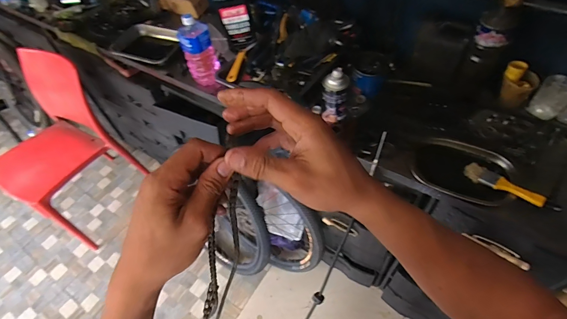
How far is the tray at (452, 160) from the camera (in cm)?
71.0
